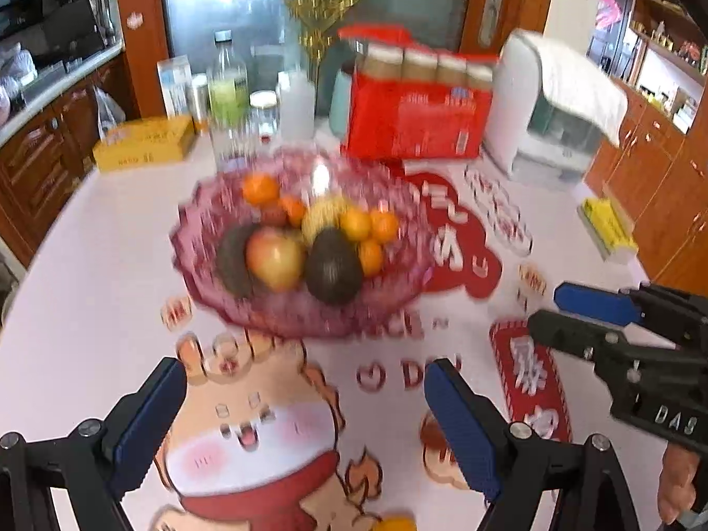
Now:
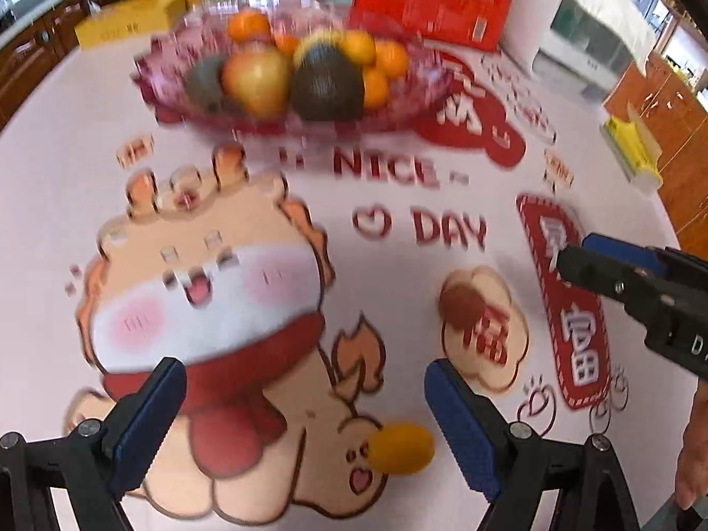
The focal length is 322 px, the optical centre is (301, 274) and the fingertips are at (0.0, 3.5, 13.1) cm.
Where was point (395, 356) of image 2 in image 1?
[390, 474]
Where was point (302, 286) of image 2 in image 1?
[322, 432]
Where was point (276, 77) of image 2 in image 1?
[292, 261]
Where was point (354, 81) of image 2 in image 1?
[354, 262]
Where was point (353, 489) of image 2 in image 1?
out of view
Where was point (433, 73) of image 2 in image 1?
[421, 237]
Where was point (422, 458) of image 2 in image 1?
out of view
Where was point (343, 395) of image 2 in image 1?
[354, 501]
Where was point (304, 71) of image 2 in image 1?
[314, 257]
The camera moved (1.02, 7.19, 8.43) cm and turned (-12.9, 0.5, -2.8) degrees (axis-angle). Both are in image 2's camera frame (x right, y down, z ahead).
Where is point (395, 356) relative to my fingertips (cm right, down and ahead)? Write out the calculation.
Match in image 1: (390, 474)
Lens distortion: too large to triangulate
Depth ≈ 18.8 cm
Right of the camera ≈ 5.8 cm
Down from the camera ≈ 5.0 cm
Offset = (right, down, depth) - fingertips = (5.8, 5.0, 18.8) - (0.0, 3.5, 13.1) = (5.8, 1.5, 5.7) cm
If I closed now, would that point be between the fingertips? no
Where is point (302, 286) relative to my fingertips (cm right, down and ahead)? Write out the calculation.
Match in image 1: (322, 432)
Lens distortion: too large to triangulate
Depth ≈ 20.3 cm
Right of the camera = (x - centre x) × depth / focal length = (302 - 301) × 20.3 / 322 = 0.1 cm
Down from the camera = (y - centre y) × depth / focal length = (286 - 274) × 20.3 / 322 = 0.8 cm
Offset = (right, down, depth) - fingertips = (0.1, 0.8, 20.3) - (0.0, 3.5, 13.1) = (0.1, -2.7, 7.2) cm
If I closed now, would that point be between the fingertips? no
